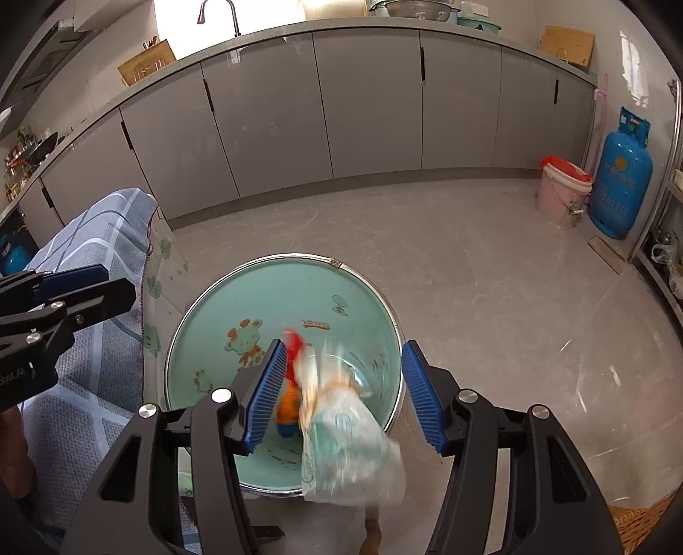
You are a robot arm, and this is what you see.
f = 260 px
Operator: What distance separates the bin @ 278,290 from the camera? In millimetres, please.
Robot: 278 mm.
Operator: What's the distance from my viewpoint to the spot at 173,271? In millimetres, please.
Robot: 512 mm.
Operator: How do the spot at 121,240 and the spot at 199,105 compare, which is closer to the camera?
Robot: The spot at 121,240.
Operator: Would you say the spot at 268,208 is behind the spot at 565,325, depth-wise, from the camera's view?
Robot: Yes.
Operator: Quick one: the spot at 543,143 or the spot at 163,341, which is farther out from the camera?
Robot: The spot at 543,143.
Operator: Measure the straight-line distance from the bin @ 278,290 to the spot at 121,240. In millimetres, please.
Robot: 238 mm.
